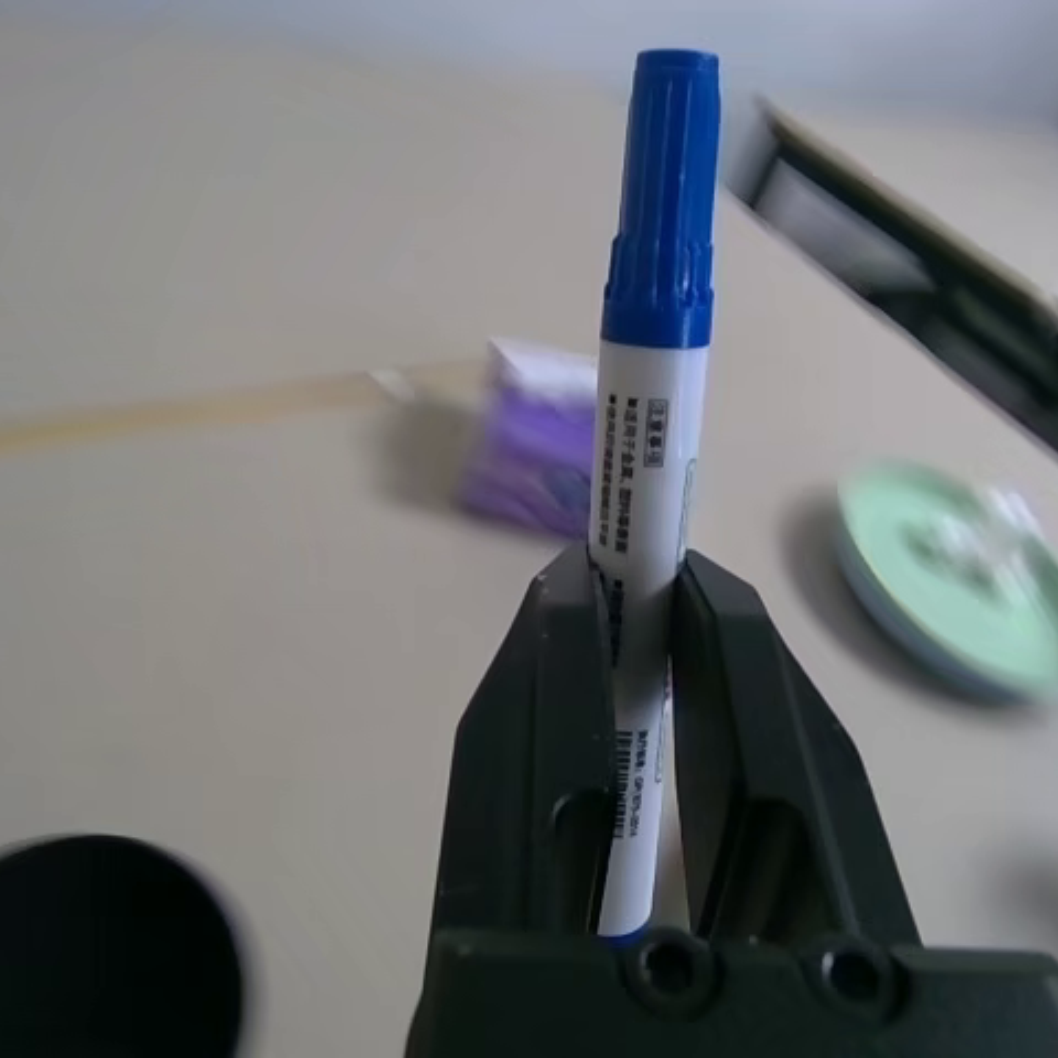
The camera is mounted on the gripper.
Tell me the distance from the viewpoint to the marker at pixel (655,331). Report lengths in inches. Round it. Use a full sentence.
The distance from the camera to the marker at pixel (655,331) is 4 in.

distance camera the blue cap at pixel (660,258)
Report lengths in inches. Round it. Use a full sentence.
The camera is separated from the blue cap at pixel (660,258) by 4 in.

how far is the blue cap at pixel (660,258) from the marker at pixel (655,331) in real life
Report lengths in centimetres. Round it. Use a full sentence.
The distance separating the marker at pixel (655,331) and the blue cap at pixel (660,258) is roughly 1 cm.

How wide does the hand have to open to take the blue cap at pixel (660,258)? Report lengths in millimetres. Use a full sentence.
The blue cap at pixel (660,258) has a width of 11 mm.

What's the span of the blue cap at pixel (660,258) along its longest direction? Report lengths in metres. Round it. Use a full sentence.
The longest measurement of the blue cap at pixel (660,258) is around 0.03 m.

